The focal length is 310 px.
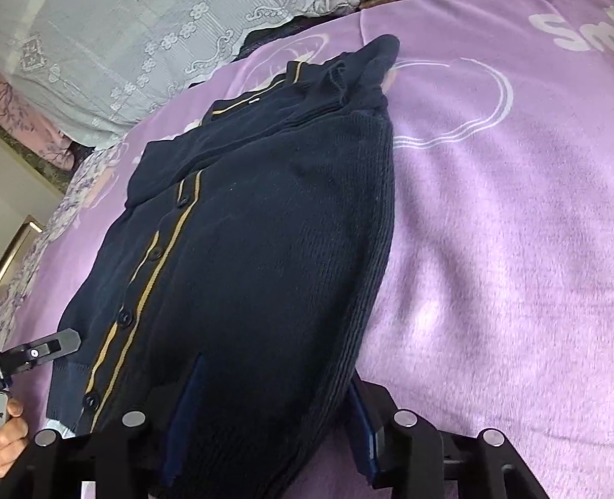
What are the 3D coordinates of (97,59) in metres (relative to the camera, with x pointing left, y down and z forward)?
(0.582, -0.582, 0.631)

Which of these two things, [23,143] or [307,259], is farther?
[23,143]

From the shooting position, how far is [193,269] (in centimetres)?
17.4

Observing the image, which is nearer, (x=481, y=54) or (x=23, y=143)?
(x=481, y=54)

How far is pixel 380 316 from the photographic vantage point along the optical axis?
0.384 ft

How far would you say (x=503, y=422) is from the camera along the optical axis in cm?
7.3

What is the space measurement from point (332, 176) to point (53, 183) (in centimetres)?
199.8

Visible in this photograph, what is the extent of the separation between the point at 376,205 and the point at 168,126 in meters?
0.499

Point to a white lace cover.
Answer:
(147, 13)

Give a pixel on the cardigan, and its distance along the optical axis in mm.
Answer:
(269, 241), 161 mm

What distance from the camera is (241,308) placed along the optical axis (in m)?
0.140

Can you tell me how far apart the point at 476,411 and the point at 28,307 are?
2.089 feet

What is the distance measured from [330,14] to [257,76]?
0.270 meters

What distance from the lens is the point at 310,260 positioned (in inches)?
5.58

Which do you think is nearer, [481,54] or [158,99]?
[481,54]

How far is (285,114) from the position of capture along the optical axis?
0.866ft

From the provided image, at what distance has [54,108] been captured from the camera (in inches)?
31.18

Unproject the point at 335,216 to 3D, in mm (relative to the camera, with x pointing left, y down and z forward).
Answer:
(-14, -16, 152)

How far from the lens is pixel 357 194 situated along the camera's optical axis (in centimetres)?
15.2
